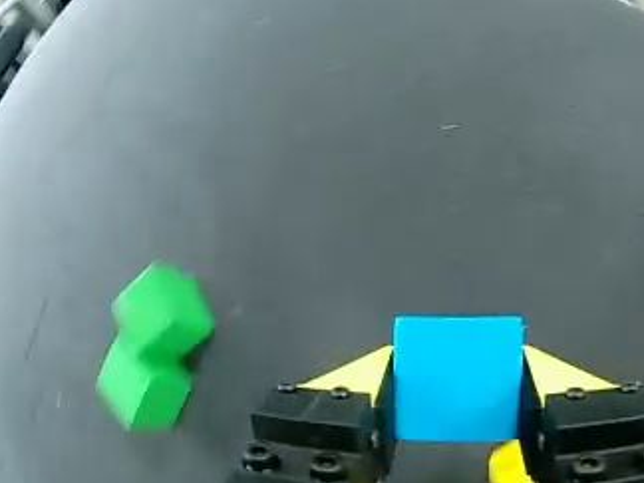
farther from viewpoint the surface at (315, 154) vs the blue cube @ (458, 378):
The surface at (315, 154).
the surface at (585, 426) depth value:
2 inches.
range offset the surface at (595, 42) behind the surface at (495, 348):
3 inches.
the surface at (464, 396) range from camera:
4 inches.
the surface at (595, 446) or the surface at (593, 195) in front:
The surface at (595, 446).
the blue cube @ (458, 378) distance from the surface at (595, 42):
7 inches.
